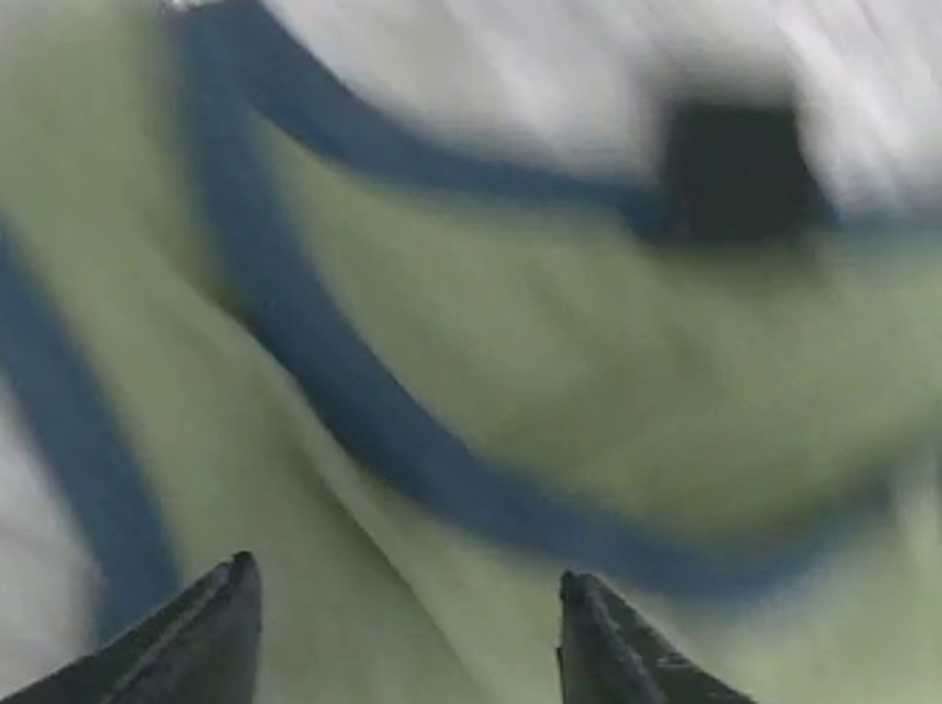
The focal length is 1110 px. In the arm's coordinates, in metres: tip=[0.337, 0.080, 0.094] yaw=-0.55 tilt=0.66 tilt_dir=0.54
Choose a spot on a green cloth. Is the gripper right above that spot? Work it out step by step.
Green cloth: pixel (722, 397)
Spot straight below the gripper: (288, 427)
Error right in the picture ≈ 0.100 m
Error up in the picture ≈ 0.000 m
Picture right, in the arm's axes = (cos(yaw), sin(yaw)) = (cos(-0.55), sin(-0.55)) = (0.853, -0.523)
Picture up, in the arm's axes = (-sin(yaw), cos(yaw)) = (0.523, 0.853)
Move = error right × picture right + error up × picture up = 0.100 × (0.853, -0.523) + 0.000 × (0.523, 0.853) = (0.085, -0.052) m
New position = tip + move = (0.337, 0.080) + (0.085, -0.052) = (0.422, 0.028) m
Distance to move = √(0.085² + (-0.052)²) = 0.100 m
Lined up (within 0.02 m)? 0.100 ≥ 0.02, so no
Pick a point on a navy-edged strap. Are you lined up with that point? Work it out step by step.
Navy-edged strap: pixel (80, 445)
Spot straight below the gripper: (288, 427)
Error right in the picture ≈ -0.039 m
Error up in the picture ≈ -0.001 m
Picture right, in the arm's axes = (cos(yaw), sin(yaw)) = (cos(-0.55), sin(-0.55)) = (0.853, -0.523)
Picture up, in the arm's axes = (-sin(yaw), cos(yaw)) = (0.523, 0.853)
Move = error right × picture right + error up × picture up = -0.039 × (0.853, -0.523) + (-0.001) × (0.523, 0.853) = (-0.034, 0.020) m
New position = tip + move = (0.337, 0.080) + (-0.034, 0.020) = (0.303, 0.100) m
Distance to move = √((-0.034)² + 0.020²) = 0.039 m
Lined up (within 0.02 m)? 0.039 ≥ 0.02, so no
